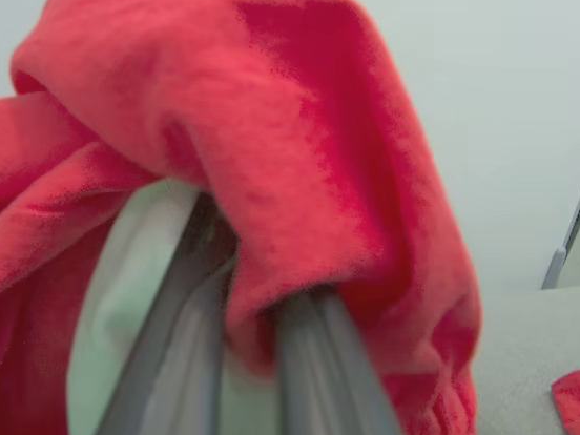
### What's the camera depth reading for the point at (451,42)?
39.4 inches

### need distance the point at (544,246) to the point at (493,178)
14.4 inches

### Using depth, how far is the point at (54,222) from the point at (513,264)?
57.9 inches

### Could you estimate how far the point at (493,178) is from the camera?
48.4 inches

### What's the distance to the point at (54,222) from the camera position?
3.2 inches

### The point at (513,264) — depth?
55.7 inches

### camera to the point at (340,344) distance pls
2.8 inches

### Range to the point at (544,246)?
57.9 inches

